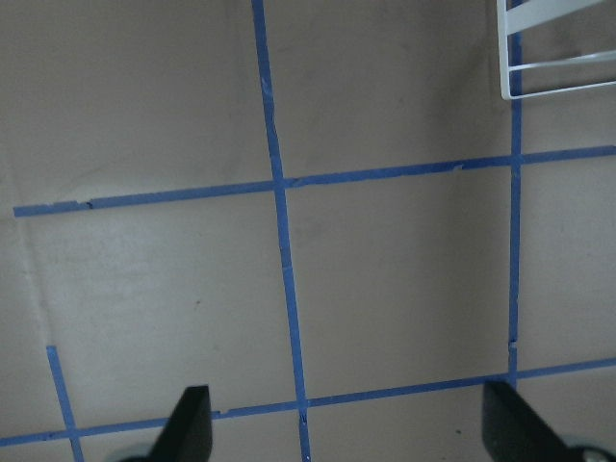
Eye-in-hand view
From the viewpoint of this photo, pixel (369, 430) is 50 cm away.
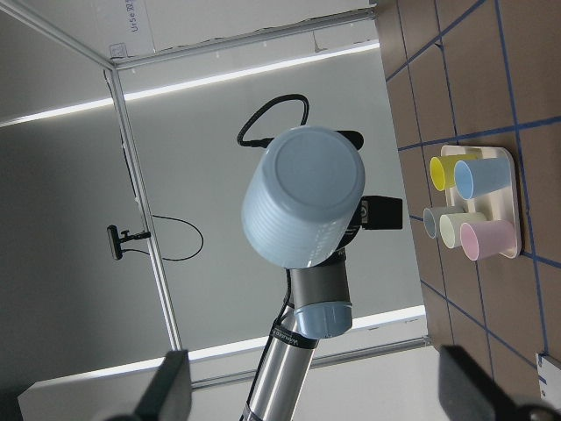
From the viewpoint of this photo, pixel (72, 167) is 211 cm away.
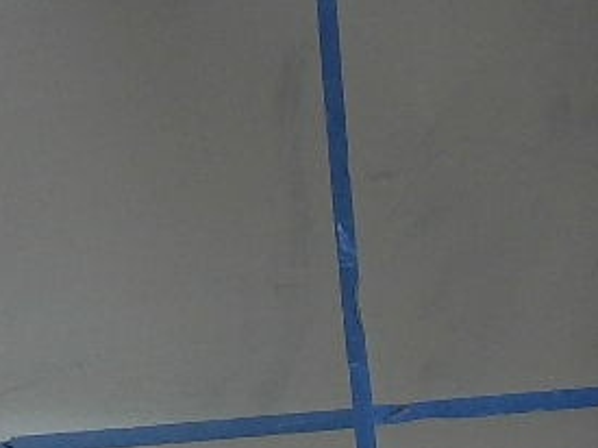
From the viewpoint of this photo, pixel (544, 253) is 51 cm away.
